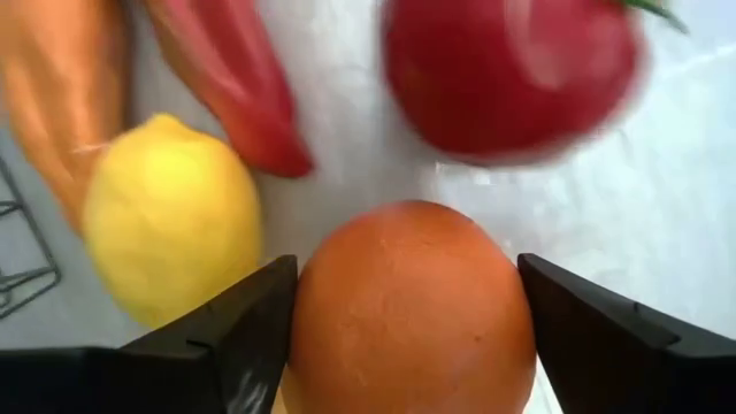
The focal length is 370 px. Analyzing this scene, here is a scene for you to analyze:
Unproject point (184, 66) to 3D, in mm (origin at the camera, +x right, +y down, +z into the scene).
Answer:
(-64, -48, 125)

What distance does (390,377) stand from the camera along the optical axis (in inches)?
3.21

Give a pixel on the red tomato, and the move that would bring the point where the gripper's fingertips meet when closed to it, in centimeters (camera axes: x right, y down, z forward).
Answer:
(513,69), offset (2.1, -5.0, -2.6)

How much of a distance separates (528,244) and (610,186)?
39mm

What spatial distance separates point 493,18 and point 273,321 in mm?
83

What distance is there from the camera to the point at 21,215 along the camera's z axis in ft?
0.52

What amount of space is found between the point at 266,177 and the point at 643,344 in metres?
0.13

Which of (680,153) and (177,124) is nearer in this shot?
(177,124)

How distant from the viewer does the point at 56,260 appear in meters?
0.16

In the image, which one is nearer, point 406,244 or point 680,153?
point 406,244

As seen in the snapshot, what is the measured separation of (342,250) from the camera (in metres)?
0.09

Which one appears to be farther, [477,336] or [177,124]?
[177,124]

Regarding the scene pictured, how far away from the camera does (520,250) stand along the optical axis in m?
0.15

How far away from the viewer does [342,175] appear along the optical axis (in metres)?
0.15

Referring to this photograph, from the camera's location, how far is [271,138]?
0.13 meters

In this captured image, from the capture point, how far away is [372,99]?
146 millimetres

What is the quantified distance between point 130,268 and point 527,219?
14.0 centimetres

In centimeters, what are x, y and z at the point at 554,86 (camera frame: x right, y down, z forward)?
(4.2, -2.8, 8.4)
